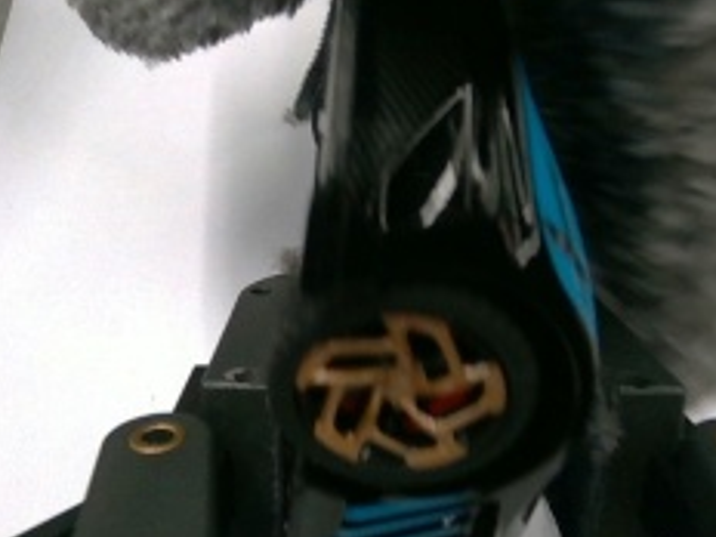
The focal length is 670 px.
Distance between the furry cover at (677, 140) and point (35, 124) please
(Unit: inches) Number only.
=> 8.8
Length of the straight line joining point (661, 121) and point (699, 464)? (Unit: inches) Number only.
=> 2.0
Can you measure point (702, 186) to point (310, 54)? (Unit: inches) Number only.
=> 8.2
Report the depth difference of the furry cover at (677, 140) with respect to point (239, 476). (Unit: inches) Number only.
=> 1.0
In this image, is point (442, 378) over 5.8 in away from the camera? Write 1 for yes and 0 for no.
=> 0
I'd like the distance from the camera to point (661, 121). (Unit: inches) Number only.
=> 3.8
